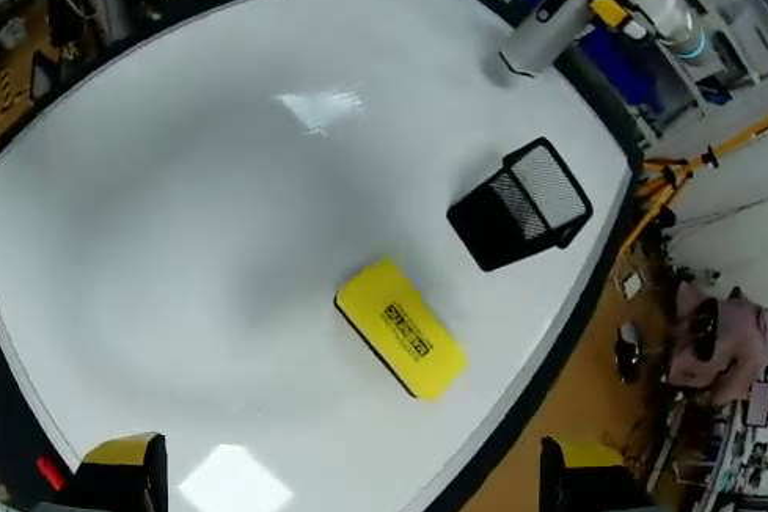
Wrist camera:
> Hey, how wide's the yellow eraser in inches? Just the number.
2.0
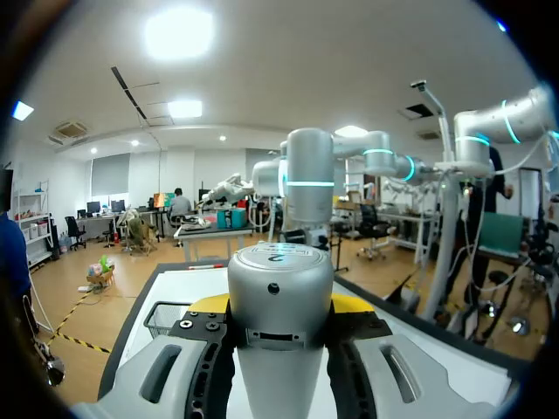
> Hey, how wide's the silver cylinder seen at column 309, row 144 in inches? Just the number.
3.5
